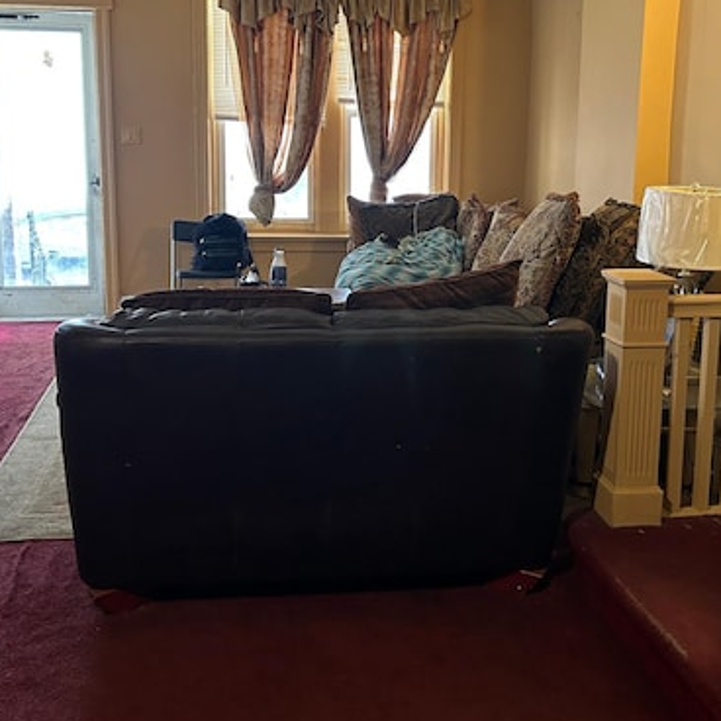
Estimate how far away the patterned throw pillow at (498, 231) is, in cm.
439.8
